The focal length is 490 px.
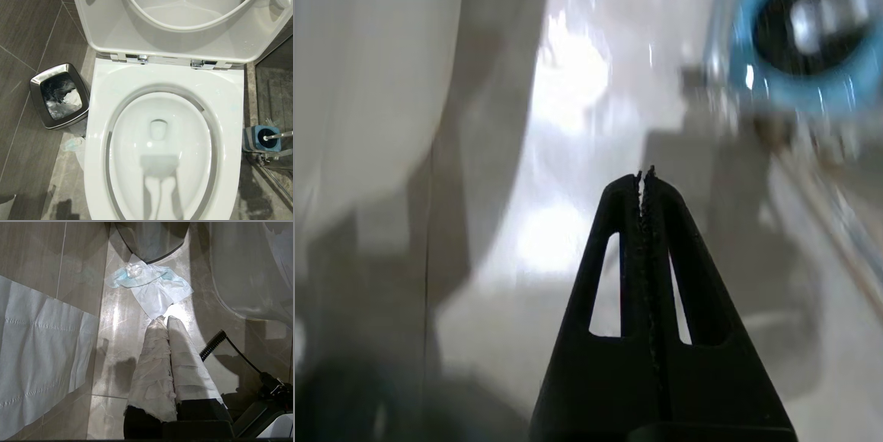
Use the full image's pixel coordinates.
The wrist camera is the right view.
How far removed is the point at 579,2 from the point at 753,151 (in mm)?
231

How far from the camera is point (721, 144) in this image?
0.51m

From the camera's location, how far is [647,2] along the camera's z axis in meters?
0.47

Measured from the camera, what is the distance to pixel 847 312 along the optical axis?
0.55m

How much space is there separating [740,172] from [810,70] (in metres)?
0.20

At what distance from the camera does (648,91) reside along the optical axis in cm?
49.8

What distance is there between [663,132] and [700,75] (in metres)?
0.07

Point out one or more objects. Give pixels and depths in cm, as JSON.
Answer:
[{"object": "holder", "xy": [810, 25], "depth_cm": 31.7}]

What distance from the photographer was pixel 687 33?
1.574 feet

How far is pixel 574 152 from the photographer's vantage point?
0.52 meters

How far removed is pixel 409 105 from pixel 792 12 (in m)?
0.35

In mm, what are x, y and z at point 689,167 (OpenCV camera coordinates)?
(106, -58, 519)

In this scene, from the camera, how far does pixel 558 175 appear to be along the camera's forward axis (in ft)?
1.75

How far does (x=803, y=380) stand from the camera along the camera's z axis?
570 millimetres

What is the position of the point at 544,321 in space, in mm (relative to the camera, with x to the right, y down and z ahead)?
(-53, 119, 586)
